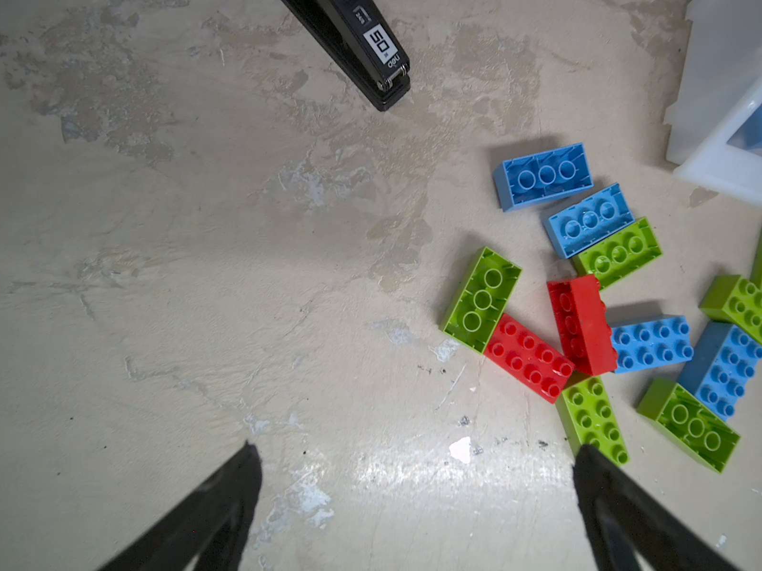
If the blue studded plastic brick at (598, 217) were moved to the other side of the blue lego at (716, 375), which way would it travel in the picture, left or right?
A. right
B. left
A.

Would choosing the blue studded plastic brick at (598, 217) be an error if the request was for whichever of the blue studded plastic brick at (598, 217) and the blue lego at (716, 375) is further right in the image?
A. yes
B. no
A.

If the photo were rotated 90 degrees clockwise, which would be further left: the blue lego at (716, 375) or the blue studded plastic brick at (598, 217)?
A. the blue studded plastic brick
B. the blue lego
B.

